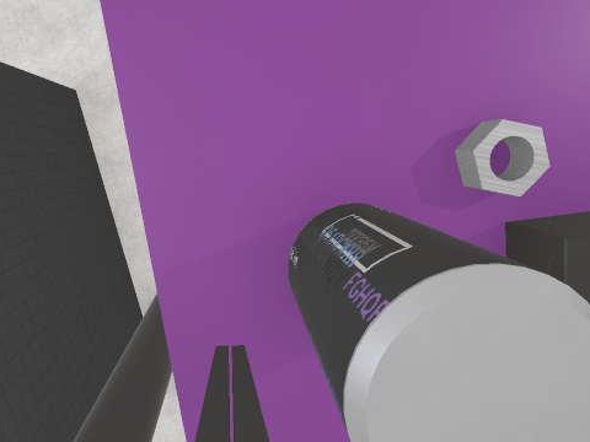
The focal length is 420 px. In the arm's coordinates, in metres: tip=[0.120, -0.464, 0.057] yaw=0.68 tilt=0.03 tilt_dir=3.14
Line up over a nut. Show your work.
Nut: pixel (520, 162)
Spot straight below the gripper: (234, 256)
Error right in the image ≈ 0.137 m
Error up in the image ≈ 0.046 m
Image right, in the arm's axes = (cos(yaw), sin(yaw)) = (cos(0.68), sin(0.68)) = (0.778, 0.629)
Image up, in the arm's axes = (-sin(yaw), cos(yaw)) = (-0.629, 0.778)
Move = error right × image right + error up × image up = 0.137 × (0.778, 0.629) + 0.046 × (-0.629, 0.778) = (0.078, 0.122) m
New position = tip + move = (0.120, -0.464) + (0.078, 0.122) = (0.198, -0.342) m
Length of the move = √(0.078² + 0.122²) = 0.145 m
Lined up before moving (within 0.02 m)? 0.145 ≥ 0.02, so no
